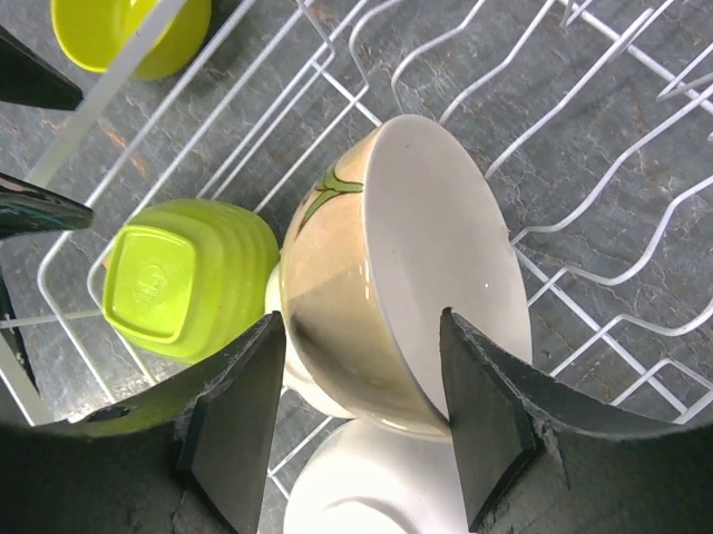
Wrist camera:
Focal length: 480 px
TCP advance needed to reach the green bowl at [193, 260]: 7.8 cm
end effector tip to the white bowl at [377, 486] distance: 10.3 cm
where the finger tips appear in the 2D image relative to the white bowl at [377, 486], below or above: Above
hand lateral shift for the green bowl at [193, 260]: Left 8.8 cm
